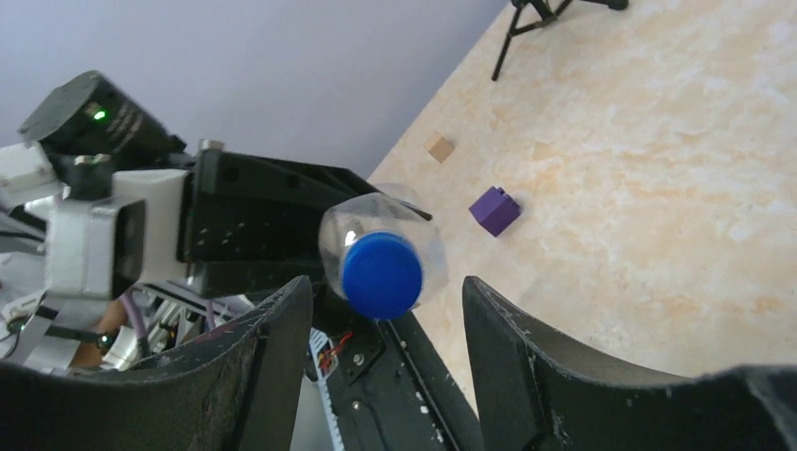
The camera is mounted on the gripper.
If the gripper always grabs whichever remaining object is closest to the camera, would it grab the purple cube located at (494, 209) later than the dark blue bottle cap located at (381, 274)? Return JSON.

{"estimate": "yes"}

Suppose you list the objects from nearest to farthest relative to the camera. Is the purple cube located at (494, 209) listed later than the dark blue bottle cap located at (381, 274)? Return JSON.

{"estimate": "yes"}

